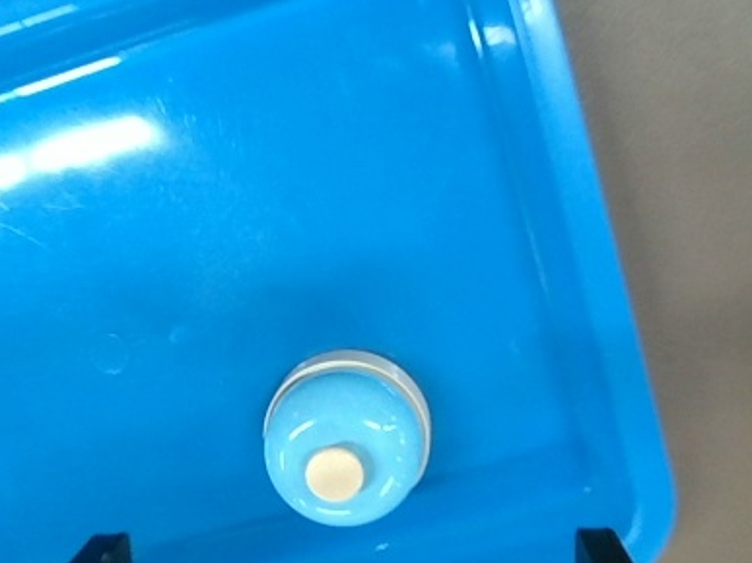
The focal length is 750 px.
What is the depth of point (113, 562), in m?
0.140
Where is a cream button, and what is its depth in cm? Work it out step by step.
Pixel: (341, 459)
Opposite edges: (306, 475), (364, 475)
Size in pixels = 364 - 306 = 58 px
Real size ≈ 2.0 cm
Depth = focal length · real size / size in pixels = 750 · 2.0 / 58 = 25.9 cm
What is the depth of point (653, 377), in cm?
29.0
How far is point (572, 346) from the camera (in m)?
0.277
